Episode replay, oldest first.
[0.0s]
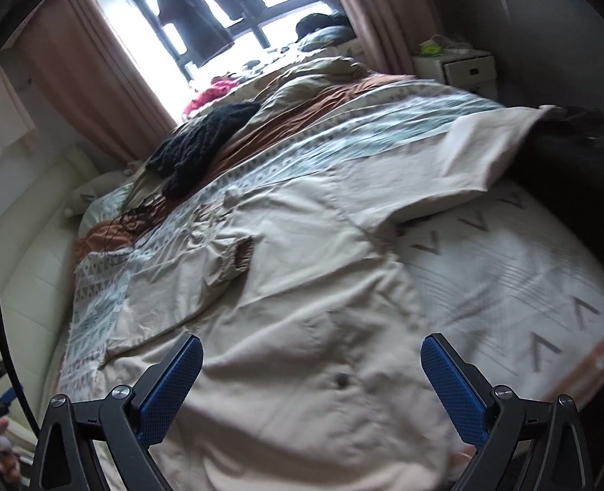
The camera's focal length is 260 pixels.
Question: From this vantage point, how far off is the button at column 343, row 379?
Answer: 24.5 centimetres

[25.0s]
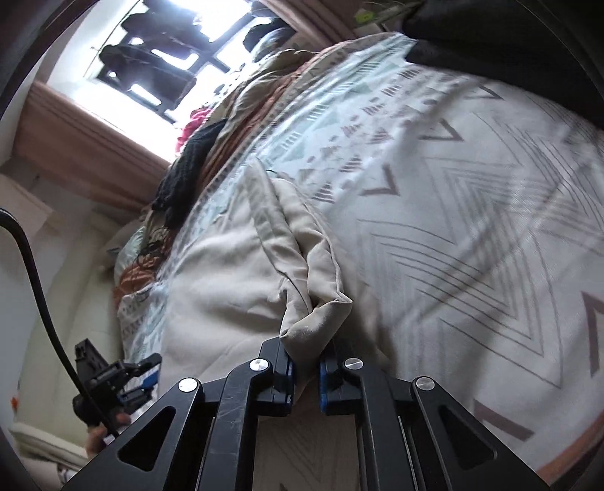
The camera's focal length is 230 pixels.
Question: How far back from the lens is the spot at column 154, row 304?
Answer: 68.6 centimetres

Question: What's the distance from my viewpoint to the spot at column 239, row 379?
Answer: 6.9 centimetres

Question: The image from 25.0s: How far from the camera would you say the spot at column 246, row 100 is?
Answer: 77.9 centimetres

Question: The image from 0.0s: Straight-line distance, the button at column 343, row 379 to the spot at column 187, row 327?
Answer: 29.6 centimetres

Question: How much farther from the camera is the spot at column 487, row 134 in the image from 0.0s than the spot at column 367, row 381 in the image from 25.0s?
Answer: 22.9 centimetres

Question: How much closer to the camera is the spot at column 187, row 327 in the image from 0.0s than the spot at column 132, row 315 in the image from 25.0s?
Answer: 42.0 centimetres

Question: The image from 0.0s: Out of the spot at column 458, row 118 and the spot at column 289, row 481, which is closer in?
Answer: the spot at column 289, row 481

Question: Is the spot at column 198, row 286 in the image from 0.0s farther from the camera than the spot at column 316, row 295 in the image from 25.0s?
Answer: yes

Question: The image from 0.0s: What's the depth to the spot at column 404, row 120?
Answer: 57.6 centimetres

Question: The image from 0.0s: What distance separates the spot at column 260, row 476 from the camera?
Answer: 18.8 centimetres

